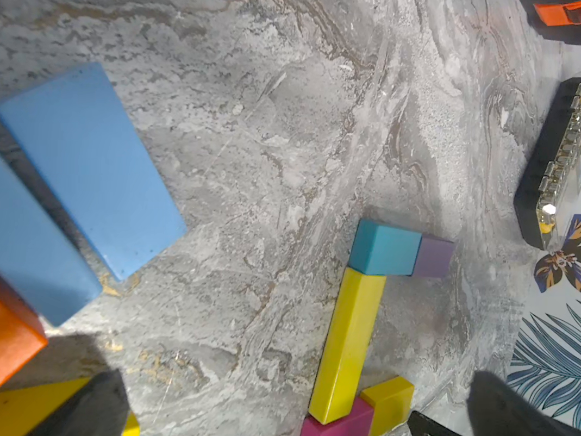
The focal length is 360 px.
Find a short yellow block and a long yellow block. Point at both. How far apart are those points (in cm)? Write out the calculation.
Short yellow block: at (389, 397), depth ≈ 27.7 cm
Long yellow block: at (349, 333), depth ≈ 22.1 cm
Difference in the image plane ≈ 7.6 cm
Depth difference = 27.7 − 22.1 = 5.6 cm
Distance = √(difference in the image plane² + depth difference²) = √(7.6² + 5.6²) = 9.4 cm
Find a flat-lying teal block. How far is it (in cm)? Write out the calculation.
Pixel: (386, 247)
Edges: (378, 274), (391, 226)
Apparent size = √((391 − 378)² + (274 − 226)²) = 50 px
Physical size ≈ 3.0 cm
Depth = focal length × physical size / apparent size = 360 × 3.0 / 50 = 21.6 cm
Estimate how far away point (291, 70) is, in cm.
17.1
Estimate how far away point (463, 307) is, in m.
0.389
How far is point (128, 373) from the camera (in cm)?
14.4
